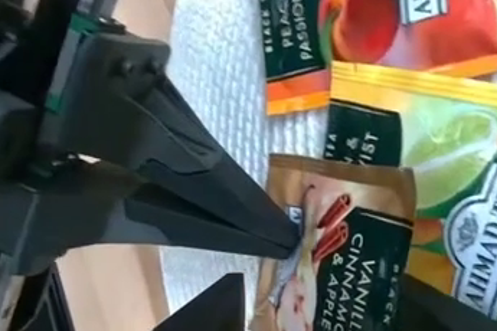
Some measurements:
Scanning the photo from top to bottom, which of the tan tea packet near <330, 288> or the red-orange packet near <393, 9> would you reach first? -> the red-orange packet
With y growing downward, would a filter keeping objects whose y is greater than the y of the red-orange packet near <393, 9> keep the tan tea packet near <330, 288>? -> yes
